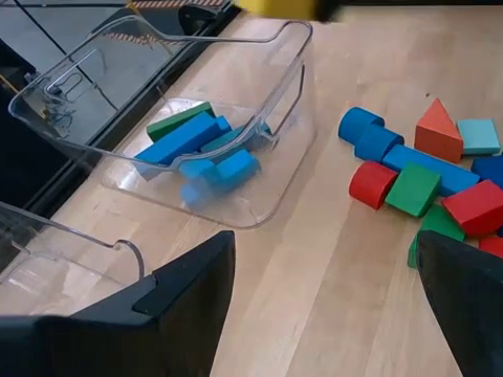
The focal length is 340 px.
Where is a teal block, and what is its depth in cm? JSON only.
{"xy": [479, 135], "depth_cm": 28.4}
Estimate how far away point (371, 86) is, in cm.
38.1
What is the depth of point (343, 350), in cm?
21.9
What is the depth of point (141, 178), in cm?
35.8
